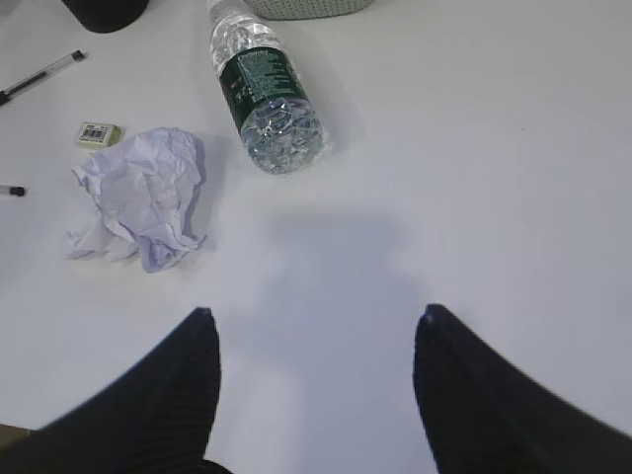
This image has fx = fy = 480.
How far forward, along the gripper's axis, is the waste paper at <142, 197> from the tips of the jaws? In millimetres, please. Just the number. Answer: 224
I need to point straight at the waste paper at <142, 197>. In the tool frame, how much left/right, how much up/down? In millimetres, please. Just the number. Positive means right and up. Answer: [-117, -56]
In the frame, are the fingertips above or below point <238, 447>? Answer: above
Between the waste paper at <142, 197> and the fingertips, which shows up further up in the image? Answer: the waste paper at <142, 197>
